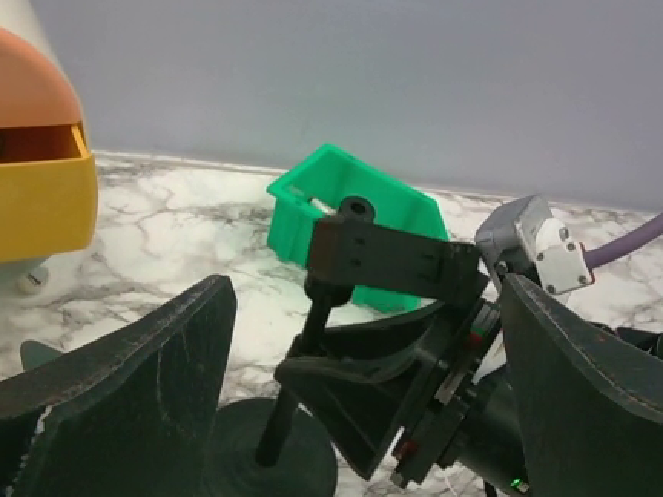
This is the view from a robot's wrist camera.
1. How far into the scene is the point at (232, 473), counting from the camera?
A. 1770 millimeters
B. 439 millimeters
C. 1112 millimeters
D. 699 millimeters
B
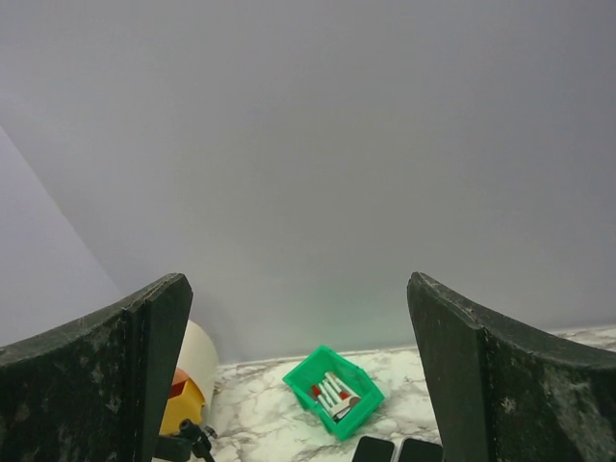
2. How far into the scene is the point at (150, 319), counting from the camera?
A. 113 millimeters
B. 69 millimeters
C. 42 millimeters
A
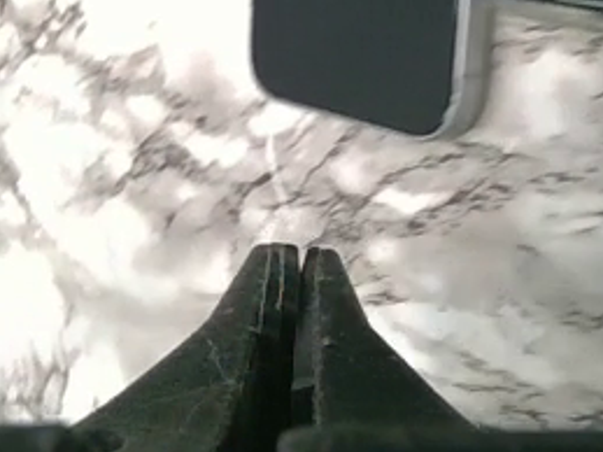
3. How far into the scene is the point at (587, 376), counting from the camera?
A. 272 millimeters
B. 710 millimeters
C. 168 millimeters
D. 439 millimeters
C
